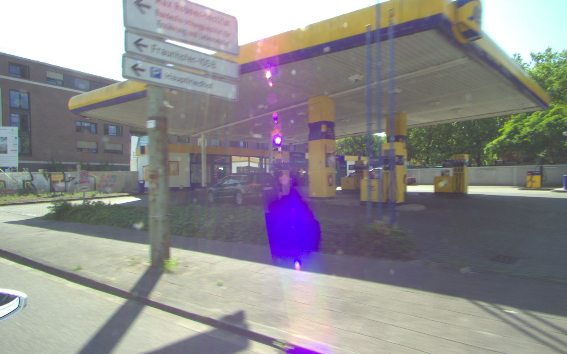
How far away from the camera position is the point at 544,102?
1510cm

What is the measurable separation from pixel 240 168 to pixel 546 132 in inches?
1148

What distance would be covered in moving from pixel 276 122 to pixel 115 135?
40481mm

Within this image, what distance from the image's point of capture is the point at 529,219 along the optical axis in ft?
28.2

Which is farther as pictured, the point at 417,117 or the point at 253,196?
the point at 417,117

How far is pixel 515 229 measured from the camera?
7133 millimetres

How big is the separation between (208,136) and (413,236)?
22.0 m

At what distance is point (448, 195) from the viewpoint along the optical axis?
15.5 metres

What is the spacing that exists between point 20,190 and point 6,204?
7.38 metres

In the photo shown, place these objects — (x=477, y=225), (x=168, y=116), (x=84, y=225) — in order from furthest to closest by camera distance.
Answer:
(x=84, y=225), (x=477, y=225), (x=168, y=116)

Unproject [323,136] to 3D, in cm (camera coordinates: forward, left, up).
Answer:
(1293, -177, 197)

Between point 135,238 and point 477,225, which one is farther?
point 477,225

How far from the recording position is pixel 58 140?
42.2m

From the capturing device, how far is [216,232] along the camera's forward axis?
6.89 meters

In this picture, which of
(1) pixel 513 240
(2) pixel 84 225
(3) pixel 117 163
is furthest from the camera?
(3) pixel 117 163

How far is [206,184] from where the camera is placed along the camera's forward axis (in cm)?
2316

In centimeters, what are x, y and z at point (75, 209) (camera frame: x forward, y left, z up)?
(1091, 784, -99)

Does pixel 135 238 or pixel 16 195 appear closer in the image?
pixel 135 238

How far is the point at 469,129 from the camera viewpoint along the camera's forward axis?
4016 centimetres

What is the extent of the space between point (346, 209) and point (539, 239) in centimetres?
552

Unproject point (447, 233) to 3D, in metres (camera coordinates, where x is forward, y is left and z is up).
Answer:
(6.80, -3.85, -1.16)

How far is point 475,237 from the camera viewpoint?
21.3 feet

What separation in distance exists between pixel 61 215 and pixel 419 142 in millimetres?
48857
